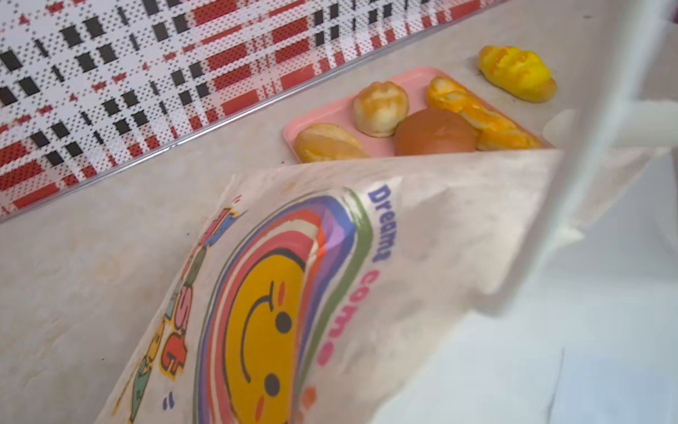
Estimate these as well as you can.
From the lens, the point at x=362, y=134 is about 55 centimetres away.
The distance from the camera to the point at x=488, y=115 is 52 centimetres.
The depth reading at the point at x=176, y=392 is 16 centimetres.
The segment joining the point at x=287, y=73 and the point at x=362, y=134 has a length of 22 centimetres.
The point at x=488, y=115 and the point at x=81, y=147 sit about 59 centimetres from each other.
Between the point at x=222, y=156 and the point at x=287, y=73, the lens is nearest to the point at x=222, y=156.
